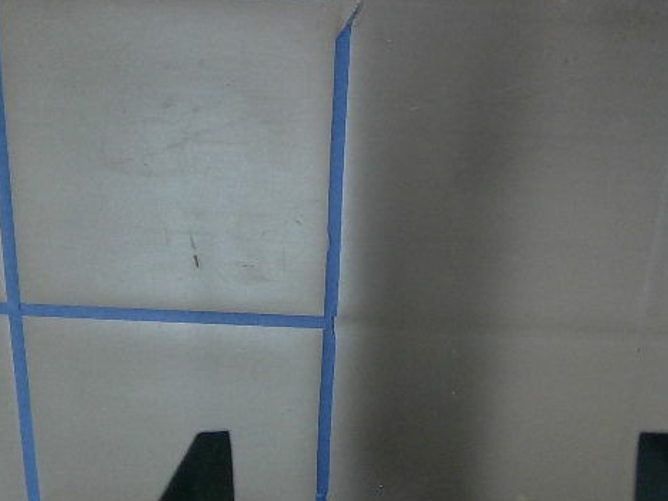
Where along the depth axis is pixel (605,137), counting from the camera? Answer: Somewhere near 45.8 cm.
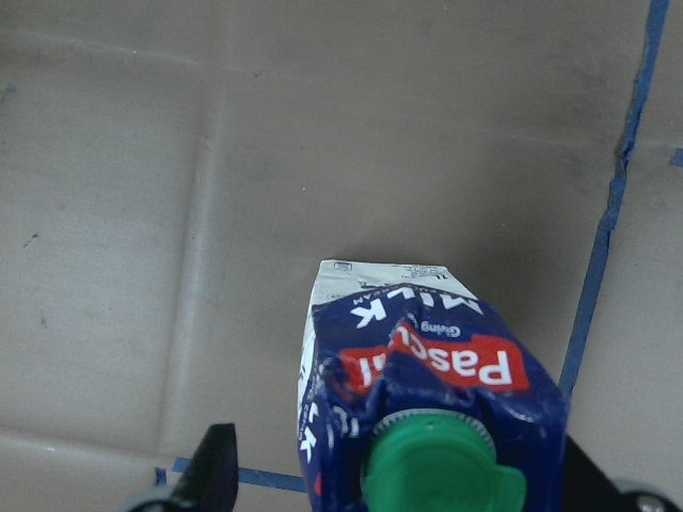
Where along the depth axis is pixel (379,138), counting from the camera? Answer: Somewhere near 28.3 cm.
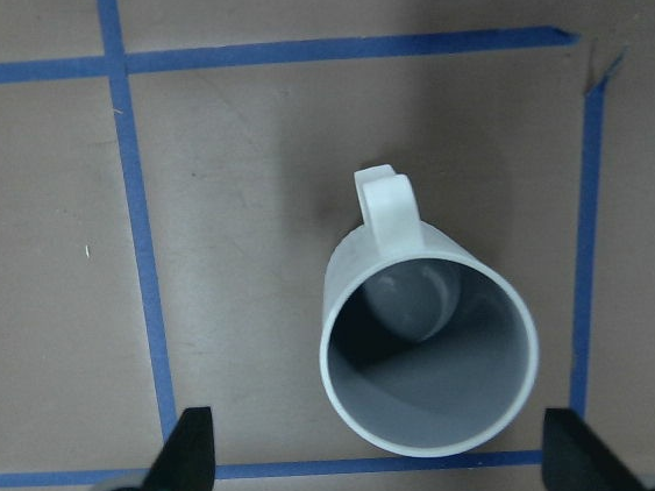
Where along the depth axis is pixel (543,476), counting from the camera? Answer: Somewhere near 14.6 cm.
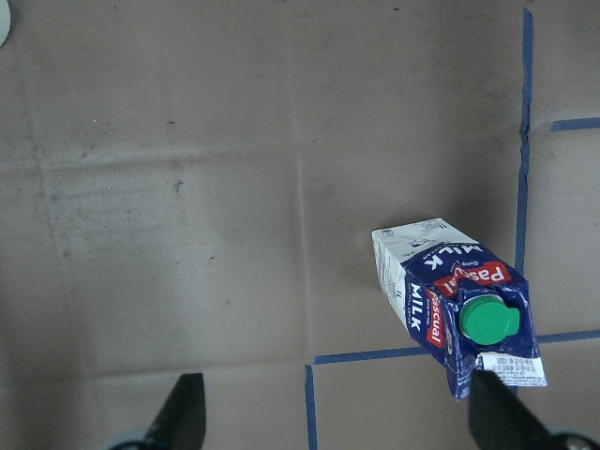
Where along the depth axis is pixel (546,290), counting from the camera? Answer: Somewhere near 48.3 cm.
